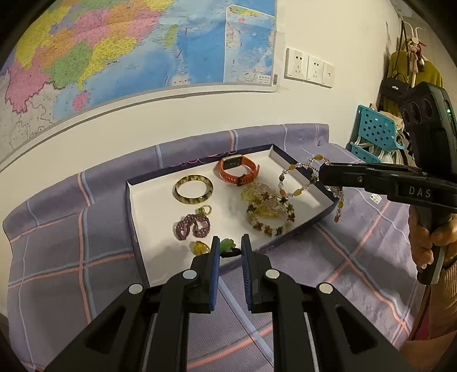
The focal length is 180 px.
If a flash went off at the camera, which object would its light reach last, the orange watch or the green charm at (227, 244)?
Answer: the orange watch
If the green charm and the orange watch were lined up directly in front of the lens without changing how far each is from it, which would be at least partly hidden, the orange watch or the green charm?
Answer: the orange watch
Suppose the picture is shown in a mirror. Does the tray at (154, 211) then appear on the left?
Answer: no
